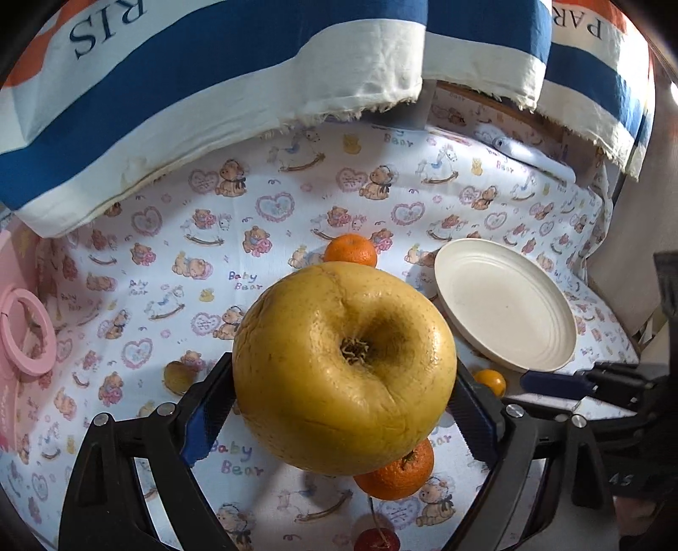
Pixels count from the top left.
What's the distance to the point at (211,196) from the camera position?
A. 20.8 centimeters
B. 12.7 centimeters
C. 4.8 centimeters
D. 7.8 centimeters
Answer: A
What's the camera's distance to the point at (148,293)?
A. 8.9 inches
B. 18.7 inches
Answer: A
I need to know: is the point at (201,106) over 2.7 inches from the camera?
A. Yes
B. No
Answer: A
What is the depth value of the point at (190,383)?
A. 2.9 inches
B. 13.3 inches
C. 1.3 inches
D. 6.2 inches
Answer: D
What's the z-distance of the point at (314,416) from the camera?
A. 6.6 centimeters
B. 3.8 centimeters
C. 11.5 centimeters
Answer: A
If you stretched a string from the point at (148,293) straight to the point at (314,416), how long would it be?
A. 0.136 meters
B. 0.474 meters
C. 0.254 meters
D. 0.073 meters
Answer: C
